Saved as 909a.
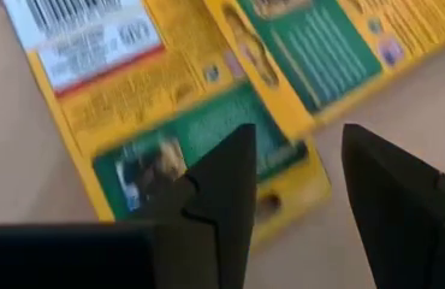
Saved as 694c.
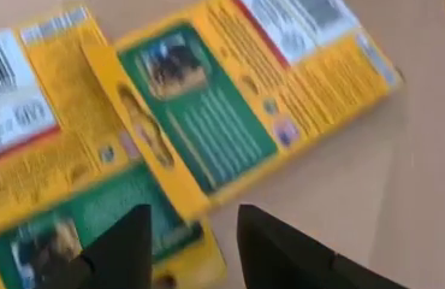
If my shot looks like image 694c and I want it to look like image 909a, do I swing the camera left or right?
Left.
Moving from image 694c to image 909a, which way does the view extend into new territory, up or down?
Down.
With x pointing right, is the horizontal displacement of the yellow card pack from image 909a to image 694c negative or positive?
Negative.
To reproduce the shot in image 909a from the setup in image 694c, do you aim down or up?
Down.
